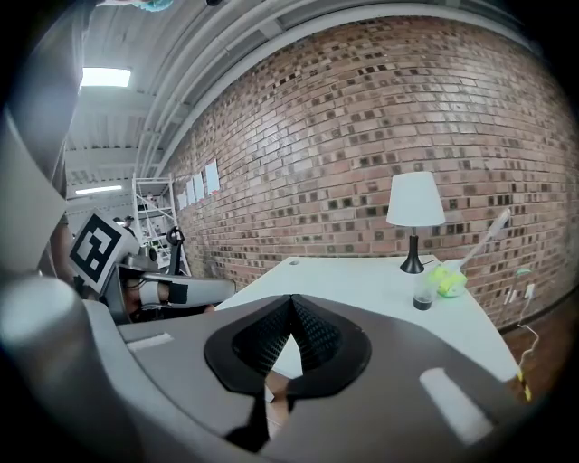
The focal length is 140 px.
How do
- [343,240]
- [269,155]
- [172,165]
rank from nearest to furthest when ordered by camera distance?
[343,240], [269,155], [172,165]

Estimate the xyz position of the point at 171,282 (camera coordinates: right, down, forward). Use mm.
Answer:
(-114, 52, 101)

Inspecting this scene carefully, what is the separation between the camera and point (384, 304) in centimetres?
30.6

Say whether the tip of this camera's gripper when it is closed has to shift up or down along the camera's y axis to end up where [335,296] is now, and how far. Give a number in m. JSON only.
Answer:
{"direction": "down", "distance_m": 0.166}

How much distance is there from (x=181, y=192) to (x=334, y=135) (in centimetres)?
201.1

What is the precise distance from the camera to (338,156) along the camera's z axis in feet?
2.029

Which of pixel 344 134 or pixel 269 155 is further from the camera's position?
pixel 269 155

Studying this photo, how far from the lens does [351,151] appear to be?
0.583 m

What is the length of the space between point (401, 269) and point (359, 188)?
0.406 m

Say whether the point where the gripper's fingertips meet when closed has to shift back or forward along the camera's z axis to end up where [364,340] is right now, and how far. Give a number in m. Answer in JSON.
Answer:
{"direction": "back", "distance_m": 0.060}

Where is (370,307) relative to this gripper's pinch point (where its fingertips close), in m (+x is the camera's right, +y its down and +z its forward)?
(0.226, 0.164, 0.206)

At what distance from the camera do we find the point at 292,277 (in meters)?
0.583

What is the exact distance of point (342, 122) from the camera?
56.8cm

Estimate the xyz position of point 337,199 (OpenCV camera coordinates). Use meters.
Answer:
(0.240, -0.147, 0.665)

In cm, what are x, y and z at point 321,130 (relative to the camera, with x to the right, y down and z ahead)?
(16.5, -52.1, 62.8)

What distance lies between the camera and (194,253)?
1636 mm

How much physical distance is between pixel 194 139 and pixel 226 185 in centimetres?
93.1

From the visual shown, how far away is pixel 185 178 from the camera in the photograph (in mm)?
1459

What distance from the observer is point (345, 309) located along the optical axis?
79 mm

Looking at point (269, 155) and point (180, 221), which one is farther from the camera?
point (180, 221)

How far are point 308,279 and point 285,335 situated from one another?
0.463 meters

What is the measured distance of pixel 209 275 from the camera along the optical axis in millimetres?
1518

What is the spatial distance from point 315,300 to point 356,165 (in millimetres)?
678

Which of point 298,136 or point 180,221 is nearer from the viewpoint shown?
point 298,136

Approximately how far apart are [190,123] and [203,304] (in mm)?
2220

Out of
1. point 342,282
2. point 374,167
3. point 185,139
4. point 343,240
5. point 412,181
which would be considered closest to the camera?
point 412,181

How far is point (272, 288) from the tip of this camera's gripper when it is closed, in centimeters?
44.4
